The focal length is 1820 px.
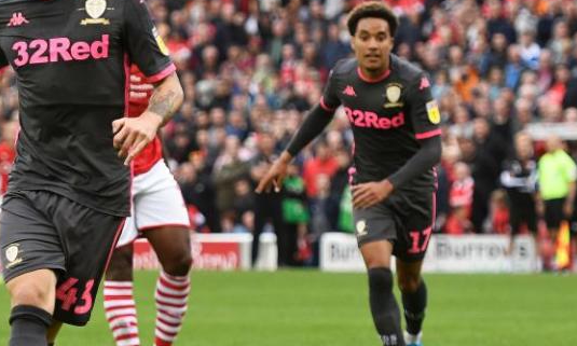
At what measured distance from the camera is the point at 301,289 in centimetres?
2330

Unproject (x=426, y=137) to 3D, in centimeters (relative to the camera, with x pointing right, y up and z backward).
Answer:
(88, 23, -1168)

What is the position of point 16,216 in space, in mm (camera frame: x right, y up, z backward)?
(-1153, -183, -7698)

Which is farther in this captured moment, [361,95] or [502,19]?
[502,19]

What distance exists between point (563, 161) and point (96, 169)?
1921 centimetres

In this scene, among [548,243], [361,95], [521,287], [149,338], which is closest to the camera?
[361,95]

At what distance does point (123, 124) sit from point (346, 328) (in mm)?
10314

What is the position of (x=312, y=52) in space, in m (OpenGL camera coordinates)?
(0.41, 2.09, -31.56)

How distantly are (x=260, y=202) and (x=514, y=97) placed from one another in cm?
425

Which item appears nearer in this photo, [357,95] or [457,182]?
[357,95]

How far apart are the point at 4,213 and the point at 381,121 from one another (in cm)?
447

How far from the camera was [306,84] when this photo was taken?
3052cm

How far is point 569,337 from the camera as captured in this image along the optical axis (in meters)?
16.0

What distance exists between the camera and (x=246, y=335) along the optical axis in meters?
16.5

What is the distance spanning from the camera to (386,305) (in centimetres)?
1160

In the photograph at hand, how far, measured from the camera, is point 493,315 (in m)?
18.8

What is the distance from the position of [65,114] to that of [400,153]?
4.50 m

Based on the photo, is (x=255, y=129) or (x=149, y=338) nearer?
(x=149, y=338)

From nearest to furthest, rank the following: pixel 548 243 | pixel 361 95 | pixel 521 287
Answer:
1. pixel 361 95
2. pixel 521 287
3. pixel 548 243

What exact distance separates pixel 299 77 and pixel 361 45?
62.8 ft

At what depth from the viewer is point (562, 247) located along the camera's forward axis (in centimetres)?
2705

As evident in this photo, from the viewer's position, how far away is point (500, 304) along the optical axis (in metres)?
20.3

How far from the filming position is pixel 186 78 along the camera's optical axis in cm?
3265
